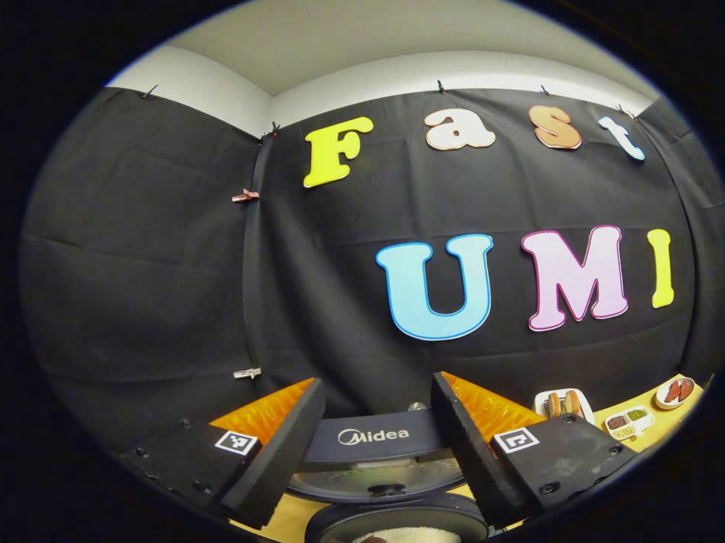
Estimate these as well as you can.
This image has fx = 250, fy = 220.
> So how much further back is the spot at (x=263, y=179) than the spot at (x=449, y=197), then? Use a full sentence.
The distance from the camera to the spot at (x=263, y=179) exceeds that to the spot at (x=449, y=197) by 31.8 cm.
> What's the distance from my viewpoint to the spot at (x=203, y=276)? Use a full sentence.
In camera coordinates, the spot at (x=203, y=276) has a depth of 65.2 cm.
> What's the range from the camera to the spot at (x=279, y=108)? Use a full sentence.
As far as I can tell, the spot at (x=279, y=108) is 106.1 cm from the camera.
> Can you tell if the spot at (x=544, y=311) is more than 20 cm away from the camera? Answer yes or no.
Yes
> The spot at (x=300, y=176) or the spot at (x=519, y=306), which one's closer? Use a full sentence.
Of the spot at (x=519, y=306) and the spot at (x=300, y=176), the one in front from the camera's view is the spot at (x=519, y=306).
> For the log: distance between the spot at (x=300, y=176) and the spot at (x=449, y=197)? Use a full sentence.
The spot at (x=449, y=197) lies at a distance from the spot at (x=300, y=176) of about 56.9 cm.
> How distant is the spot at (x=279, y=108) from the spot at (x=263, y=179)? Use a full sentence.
The spot at (x=263, y=179) and the spot at (x=279, y=108) sit about 66.1 cm from each other.
